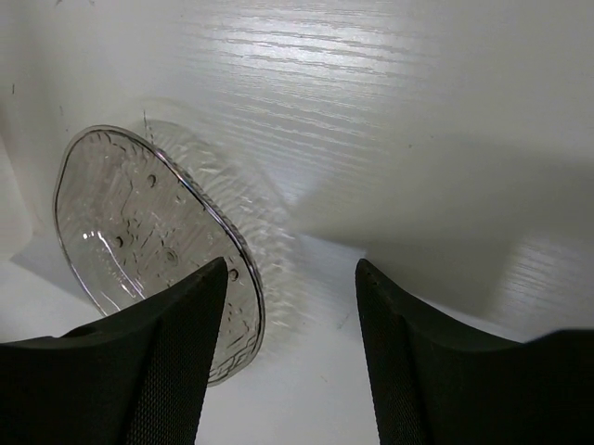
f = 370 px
the point at 19,94 distance from viewpoint (cm): 22
the point at 129,72 distance from lens (cm): 17
viewer distance to the point at 358,384 (cm): 17
